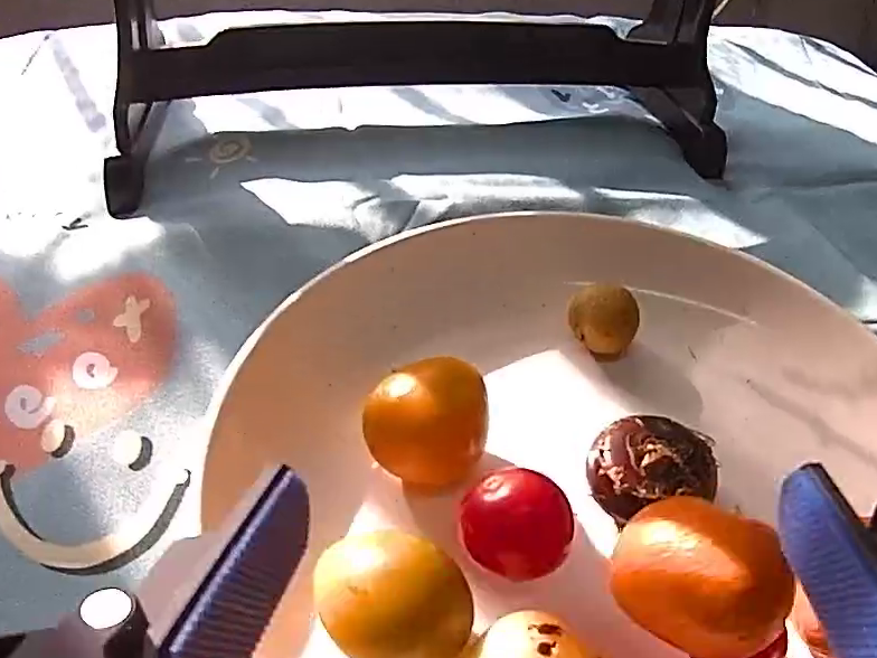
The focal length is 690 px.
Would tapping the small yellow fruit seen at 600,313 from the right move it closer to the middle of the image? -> yes
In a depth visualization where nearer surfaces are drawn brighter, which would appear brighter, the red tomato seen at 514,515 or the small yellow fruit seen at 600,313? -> the red tomato
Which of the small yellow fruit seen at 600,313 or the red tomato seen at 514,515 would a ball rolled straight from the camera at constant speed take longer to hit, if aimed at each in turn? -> the small yellow fruit
